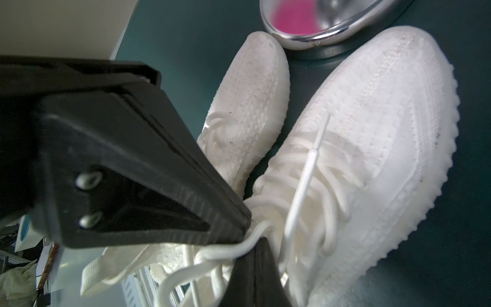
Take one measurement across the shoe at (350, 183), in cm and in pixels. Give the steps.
Physical span ≈ 15.1 cm
Edges: (288, 276), (440, 50)
Span in the image = √((440 − 288)² + (276 − 50)²) = 272 px
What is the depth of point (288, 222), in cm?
9.2
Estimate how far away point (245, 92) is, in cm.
16.4
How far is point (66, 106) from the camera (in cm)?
5.0
